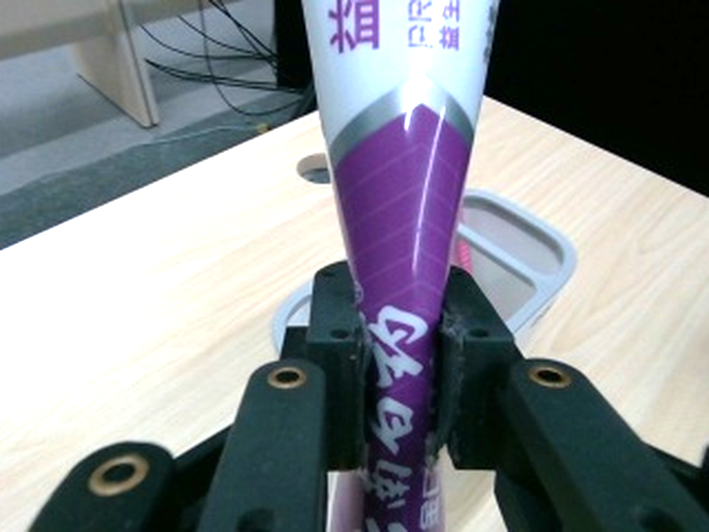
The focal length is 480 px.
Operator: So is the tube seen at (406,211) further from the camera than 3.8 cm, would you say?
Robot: yes
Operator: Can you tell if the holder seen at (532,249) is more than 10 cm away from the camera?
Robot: yes
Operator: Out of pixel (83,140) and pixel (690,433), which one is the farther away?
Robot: pixel (83,140)
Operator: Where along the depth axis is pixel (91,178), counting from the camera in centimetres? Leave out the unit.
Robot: 149.8
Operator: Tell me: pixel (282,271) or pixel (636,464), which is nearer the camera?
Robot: pixel (636,464)
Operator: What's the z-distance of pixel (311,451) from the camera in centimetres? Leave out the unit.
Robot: 5.4
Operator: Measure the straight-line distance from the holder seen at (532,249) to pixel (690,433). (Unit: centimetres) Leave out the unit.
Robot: 16.7
